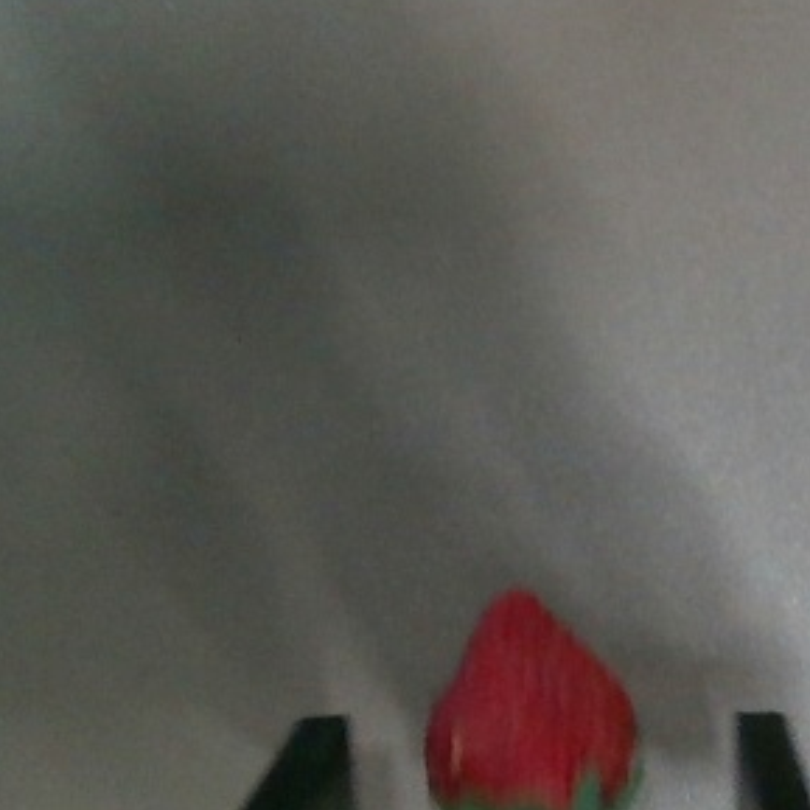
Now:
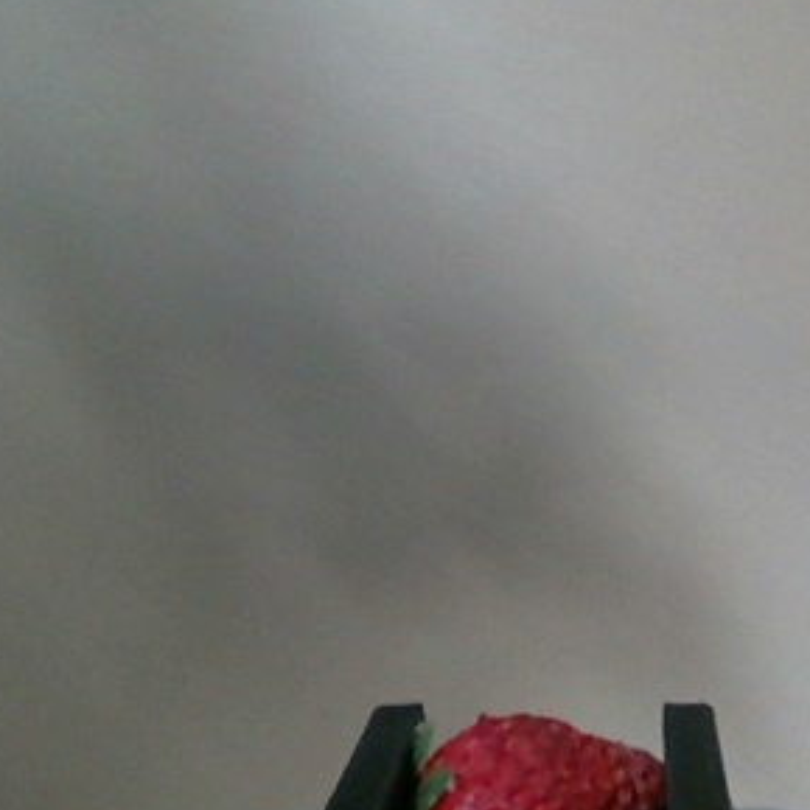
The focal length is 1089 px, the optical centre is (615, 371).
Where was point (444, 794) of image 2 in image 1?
moved
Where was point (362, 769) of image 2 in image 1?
on the gripper
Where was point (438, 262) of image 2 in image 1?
out of view
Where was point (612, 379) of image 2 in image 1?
out of view
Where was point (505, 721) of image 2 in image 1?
moved
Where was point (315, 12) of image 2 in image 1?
out of view
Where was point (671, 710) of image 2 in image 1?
on the gripper
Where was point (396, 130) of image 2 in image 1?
out of view
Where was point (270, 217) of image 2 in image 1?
out of view
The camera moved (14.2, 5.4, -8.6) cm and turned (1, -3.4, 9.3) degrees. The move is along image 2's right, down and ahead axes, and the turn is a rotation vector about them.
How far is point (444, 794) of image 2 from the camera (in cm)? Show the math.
Match in image 1: it moved, so can't triangulate
Estimated depth ≈ 13.6 cm
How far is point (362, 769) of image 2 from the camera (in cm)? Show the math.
Match in image 1: it moves with the camera, so can't triangulate
Estimated depth ≈ 14.1 cm
